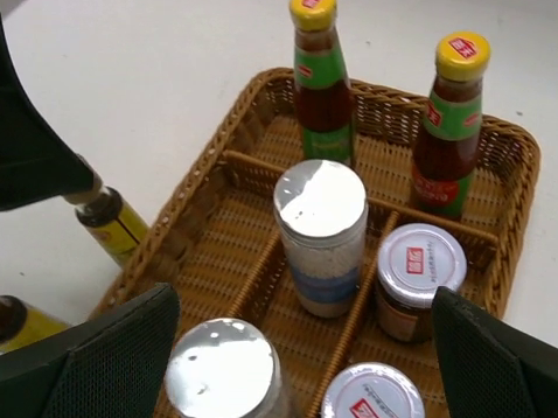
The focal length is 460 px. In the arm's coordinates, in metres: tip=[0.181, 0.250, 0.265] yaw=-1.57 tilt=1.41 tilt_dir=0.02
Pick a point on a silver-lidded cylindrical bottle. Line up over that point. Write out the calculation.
Silver-lidded cylindrical bottle: pixel (227, 390)
Going straight down, the gripper lands at: (331, 394)
Error right in the image: about -0.051 m
Error up in the image: about -0.009 m
Image right, in the arm's axes = (cos(yaw), sin(yaw)) = (cos(-1.57), sin(-1.57)) = (0.001, -1.000)
Image up, in the arm's axes = (-sin(yaw), cos(yaw)) = (1.000, 0.001)
Move = error right * image right + error up * image up = -0.051 * (0.001, -1.000) + (-0.009) * (1.000, 0.001) = (-0.009, 0.051) m
Target = tip + move = (0.181, 0.250) + (-0.009, 0.051) = (0.172, 0.301) m
Length of the move = sqrt((-0.009)^2 + 0.051^2) = 0.052 m
Lined up to begin with (within 0.02 m)? 0.052 >= 0.02, so no
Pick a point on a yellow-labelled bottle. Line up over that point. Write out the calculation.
Yellow-labelled bottle: pixel (4, 324)
Going straight down, the gripper lands at: (331, 394)
Error right in the image: about -0.222 m
Error up in the image: about 0.044 m
Image right, in the arm's axes = (cos(yaw), sin(yaw)) = (cos(-1.57), sin(-1.57)) = (0.001, -1.000)
Image up, in the arm's axes = (-sin(yaw), cos(yaw)) = (1.000, 0.001)
Move = error right * image right + error up * image up = -0.222 * (0.001, -1.000) + 0.044 * (1.000, 0.001) = (0.044, 0.222) m
Target = tip + move = (0.181, 0.250) + (0.044, 0.222) = (0.225, 0.472) m
Length of the move = sqrt(0.044^2 + 0.222^2) = 0.226 m
Lined up to begin with (within 0.02 m)? 0.226 >= 0.02, so no
